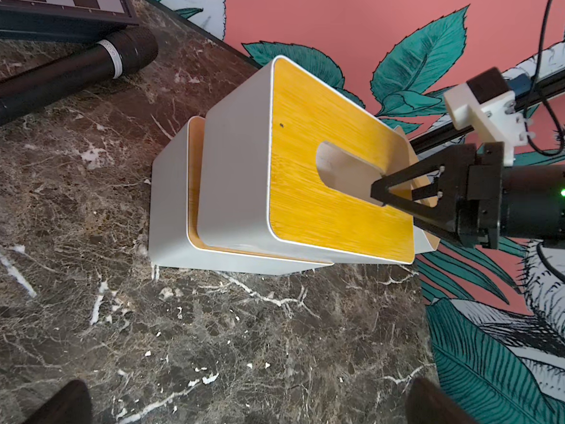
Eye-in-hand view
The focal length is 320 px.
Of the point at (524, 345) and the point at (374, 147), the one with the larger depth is the point at (524, 345).
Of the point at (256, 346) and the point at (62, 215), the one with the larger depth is the point at (256, 346).
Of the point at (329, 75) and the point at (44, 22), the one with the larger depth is the point at (329, 75).
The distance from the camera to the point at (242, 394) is 380 millimeters.
